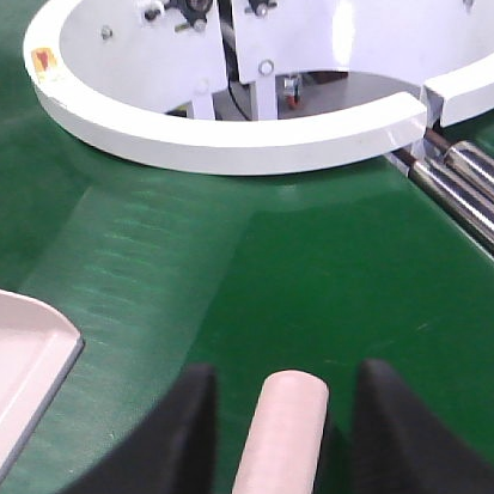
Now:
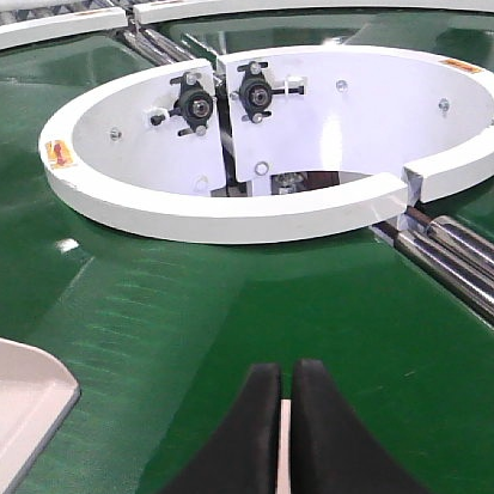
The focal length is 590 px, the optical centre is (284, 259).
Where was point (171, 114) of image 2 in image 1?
[167, 7]
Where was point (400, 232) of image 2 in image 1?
[416, 160]
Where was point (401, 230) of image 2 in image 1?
[417, 157]
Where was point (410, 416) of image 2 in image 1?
[421, 374]
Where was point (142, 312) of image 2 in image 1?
[144, 253]
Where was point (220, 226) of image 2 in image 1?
[223, 156]
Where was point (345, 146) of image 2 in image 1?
[357, 41]
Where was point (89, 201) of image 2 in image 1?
[81, 123]
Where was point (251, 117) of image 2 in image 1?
[255, 9]
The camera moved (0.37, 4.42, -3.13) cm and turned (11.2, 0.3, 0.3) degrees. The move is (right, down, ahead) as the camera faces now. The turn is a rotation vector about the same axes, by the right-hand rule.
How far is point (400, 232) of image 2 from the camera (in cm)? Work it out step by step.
Match in image 1: (416, 160)
Lens distortion: small
Corrected for the turn = (416, 160) rotated by (-11.2, -0.3, -0.3) degrees = (411, 276)
Parallax in y = 276 - 232 = 44 px
Pixels from centre = 276 - 259 = 17 px
Depth = (focal length * move down - pixels from centre * move ahead) / parallax = (590 * 4.42 - 17 * (-3.13)) / 44 = (2607.8 - (-53.21)) / 44 = 2661.01 / 44 = 60.5 cm
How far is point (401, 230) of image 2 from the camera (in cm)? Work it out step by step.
Match in image 1: (417, 157)
Lens distortion: small
Corrected for the turn = (417, 157) rotated by (-11.2, -0.3, -0.3) degrees = (412, 273)
Parallax in y = 273 - 230 = 43 px
Pixels from centre = 273 - 259 = 14 px
Depth = (focal length * move down - pixels from centre * move ahead) / parallax = (590 * 4.42 - 14 * (-3.13)) / 43 = (2607.8 - (-43.82)) / 43 = 2651.62 / 43 = 61.7 cm
